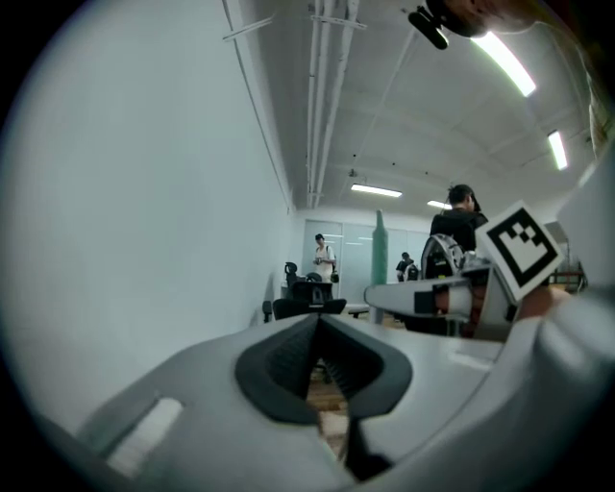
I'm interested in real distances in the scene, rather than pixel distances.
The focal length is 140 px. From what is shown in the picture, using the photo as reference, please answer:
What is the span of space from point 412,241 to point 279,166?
4.332 meters

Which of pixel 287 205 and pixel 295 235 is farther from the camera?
pixel 295 235

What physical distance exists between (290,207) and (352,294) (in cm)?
273.7

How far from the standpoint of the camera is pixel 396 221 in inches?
158.13

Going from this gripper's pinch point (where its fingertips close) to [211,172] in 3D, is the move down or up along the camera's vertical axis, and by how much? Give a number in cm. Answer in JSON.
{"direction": "up", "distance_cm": 38.4}

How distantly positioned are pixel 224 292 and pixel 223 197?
1.785 ft

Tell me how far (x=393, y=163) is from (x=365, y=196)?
47.47 inches

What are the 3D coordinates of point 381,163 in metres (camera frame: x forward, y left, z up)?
(3.127, -1.709, 2.008)

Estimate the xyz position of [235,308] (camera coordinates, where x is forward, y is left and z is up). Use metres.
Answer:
(0.895, 0.530, -0.449)

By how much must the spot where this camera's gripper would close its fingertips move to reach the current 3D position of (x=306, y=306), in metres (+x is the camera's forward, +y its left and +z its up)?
(0.747, 0.045, -0.328)

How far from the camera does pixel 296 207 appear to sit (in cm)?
388.2

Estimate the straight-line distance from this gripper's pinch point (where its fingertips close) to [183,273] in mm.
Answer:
603

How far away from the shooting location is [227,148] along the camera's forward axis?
616 mm

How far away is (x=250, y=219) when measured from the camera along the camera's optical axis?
107.2cm

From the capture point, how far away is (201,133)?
1.344 feet

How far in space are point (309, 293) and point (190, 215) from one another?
2.599 ft

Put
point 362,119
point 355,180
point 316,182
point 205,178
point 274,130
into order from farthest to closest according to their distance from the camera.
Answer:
point 355,180, point 316,182, point 362,119, point 274,130, point 205,178

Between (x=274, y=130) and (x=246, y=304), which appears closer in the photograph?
(x=246, y=304)

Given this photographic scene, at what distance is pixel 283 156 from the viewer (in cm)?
187.2

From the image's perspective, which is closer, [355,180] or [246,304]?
[246,304]

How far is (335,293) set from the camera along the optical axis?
369.1 centimetres

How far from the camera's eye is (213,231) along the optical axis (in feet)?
2.071

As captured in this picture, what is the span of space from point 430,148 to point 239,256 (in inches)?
157.24

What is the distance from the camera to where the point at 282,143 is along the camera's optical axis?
67.84 inches

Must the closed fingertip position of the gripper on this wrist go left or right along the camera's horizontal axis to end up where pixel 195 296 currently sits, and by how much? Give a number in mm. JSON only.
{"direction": "left", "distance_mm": 520}

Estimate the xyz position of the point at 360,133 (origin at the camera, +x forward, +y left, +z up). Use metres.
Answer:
(2.307, -0.938, 2.150)

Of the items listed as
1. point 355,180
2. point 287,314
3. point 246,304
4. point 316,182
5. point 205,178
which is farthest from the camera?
point 355,180
